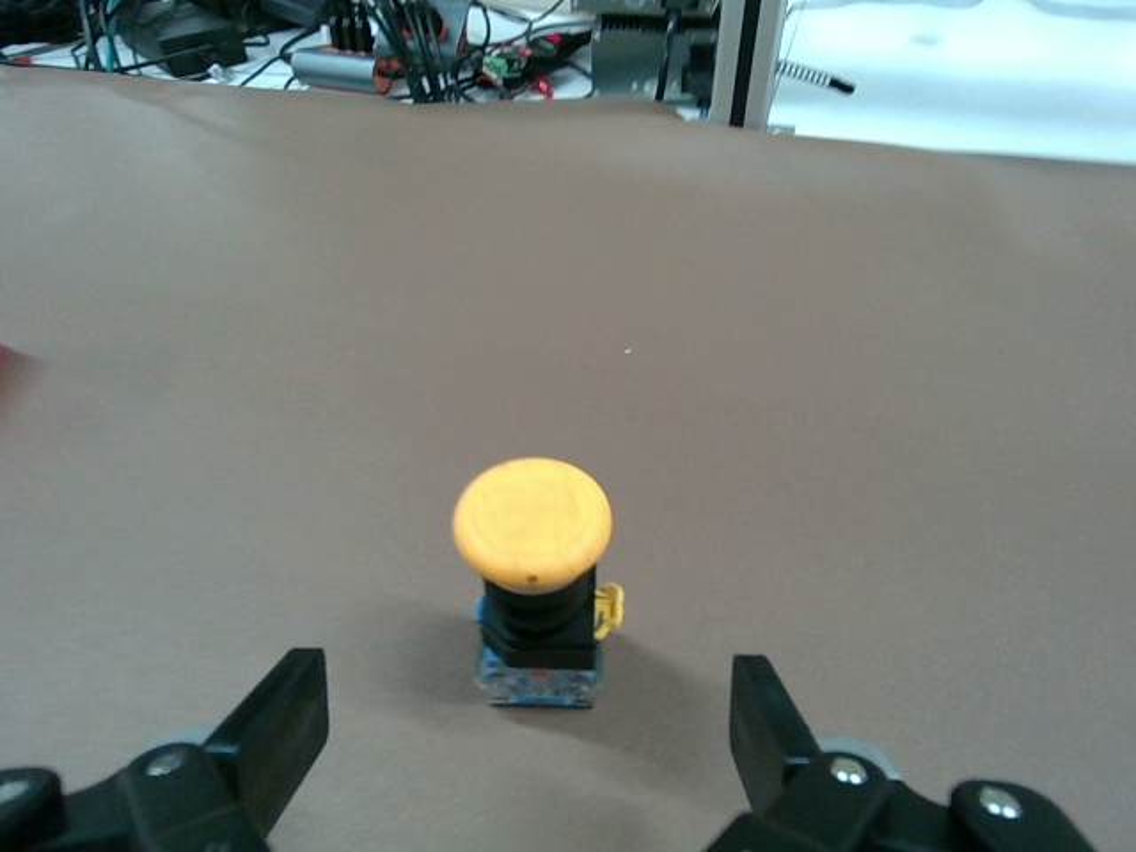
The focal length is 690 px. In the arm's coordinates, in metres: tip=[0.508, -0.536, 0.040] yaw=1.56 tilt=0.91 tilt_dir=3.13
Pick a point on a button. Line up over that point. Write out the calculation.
Button: at (533, 554)
Where the gripper would land: (541, 765)
Offset right in the image ≈ 0.002 m
Offset up in the image ≈ 0.020 m
Image right, in the arm's axes = (cos(yaw), sin(yaw)) = (cos(1.56), sin(1.56)) = (0.011, 1.000)
Image up, in the arm's axes = (-sin(yaw), cos(yaw)) = (-1.000, 0.011)
Move = offset right × image right + offset up × image up = 0.002 × (0.011, 1.000) + 0.020 × (-1.000, 0.011) = (-0.020, 0.002) m
New position = tip + move = (0.508, -0.536) + (-0.020, 0.002) = (0.488, -0.534) m
Length of the move = √((-0.020)² + 0.002²) = 0.02010 m
Already lined up (within 0.02 m)? 0.02010 ≥ 0.02, so no
